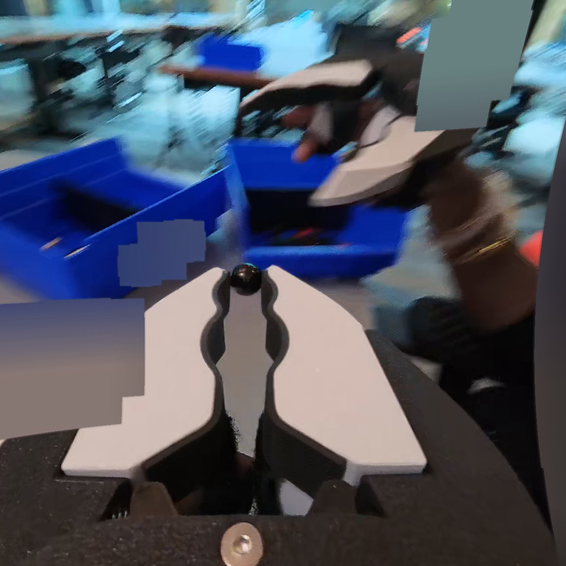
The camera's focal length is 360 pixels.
Prompt: Which has more distance from the camera: the spot at <315, 41> or the small black ball located at <245, 277>? Tell me briefly.
Response: That's the spot at <315, 41>.

Prompt: Which has more distance from the camera: the spot at <414, 464> or the spot at <379, 72>? Tell me briefly.
Response: That's the spot at <379, 72>.

Prompt: Which has more distance from the camera: the spot at <263, 197> or the spot at <485, 360>? Tell me briefly.
Response: That's the spot at <263, 197>.

Prompt: Which has more distance from the camera: the spot at <471, 487> or the spot at <126, 133>? Tell me briefly.
Response: That's the spot at <126, 133>.

